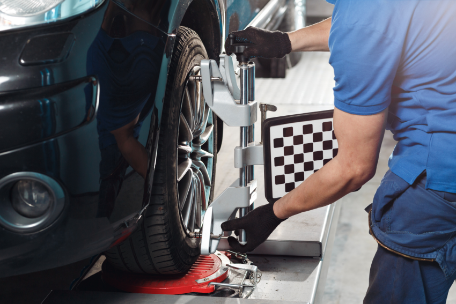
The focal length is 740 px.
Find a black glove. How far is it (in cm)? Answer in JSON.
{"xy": [262, 43], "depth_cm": 195.5}
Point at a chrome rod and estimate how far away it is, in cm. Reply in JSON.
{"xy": [244, 140], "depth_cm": 195.7}
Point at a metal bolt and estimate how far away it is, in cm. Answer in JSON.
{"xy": [263, 113], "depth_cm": 199.5}
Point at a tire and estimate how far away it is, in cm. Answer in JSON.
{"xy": [176, 172], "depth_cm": 186.3}
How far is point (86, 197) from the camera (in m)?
1.587
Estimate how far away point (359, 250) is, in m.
2.661
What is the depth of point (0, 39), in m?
1.503
